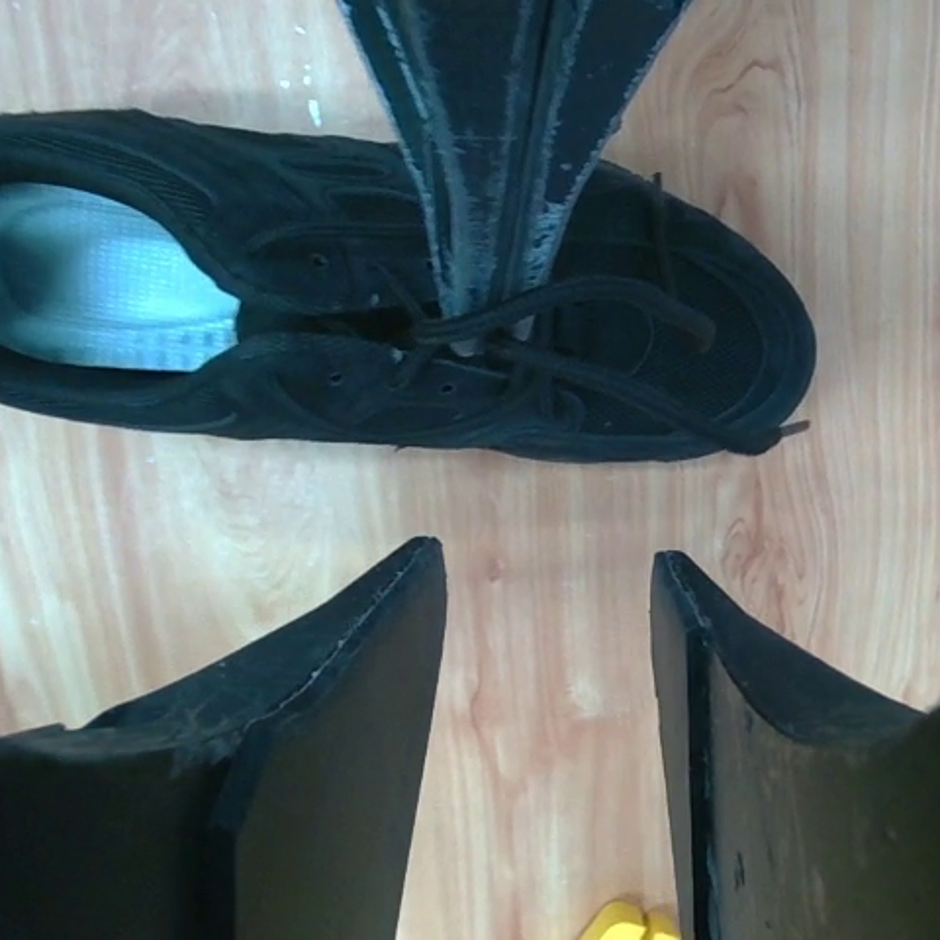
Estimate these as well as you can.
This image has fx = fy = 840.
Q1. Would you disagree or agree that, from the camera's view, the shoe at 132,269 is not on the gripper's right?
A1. agree

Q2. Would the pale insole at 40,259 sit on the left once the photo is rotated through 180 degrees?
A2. no

